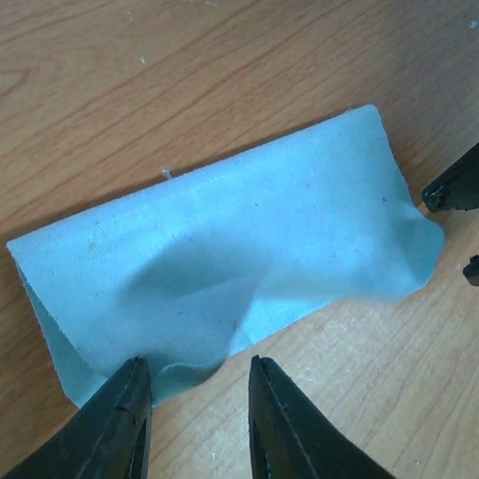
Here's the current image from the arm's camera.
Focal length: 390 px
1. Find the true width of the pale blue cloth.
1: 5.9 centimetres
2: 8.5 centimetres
1
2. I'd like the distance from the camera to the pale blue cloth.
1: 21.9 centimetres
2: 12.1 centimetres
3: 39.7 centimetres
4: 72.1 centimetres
2
